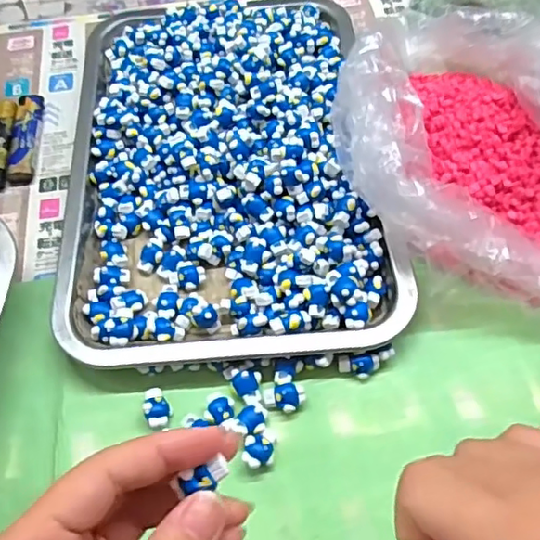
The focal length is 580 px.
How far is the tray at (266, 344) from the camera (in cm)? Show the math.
Edge pixels: (257, 0), (257, 359)
Real size: about 24.6 cm
Size in pixels = 359 - 0 = 359 px
Depth = focal length * real size / size in pixels = 580 * 24.6 / 359 = 39.7 cm
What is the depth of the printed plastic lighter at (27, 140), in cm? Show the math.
Edge pixels: (32, 95), (17, 186)
Real size: about 7.0 cm
Size in pixels = sqrt((32 - 17)^2 + (186 - 95)^2) = 92 px
Depth = focal length * real size / size in pixels = 580 * 7.0 / 92 = 44.1 cm
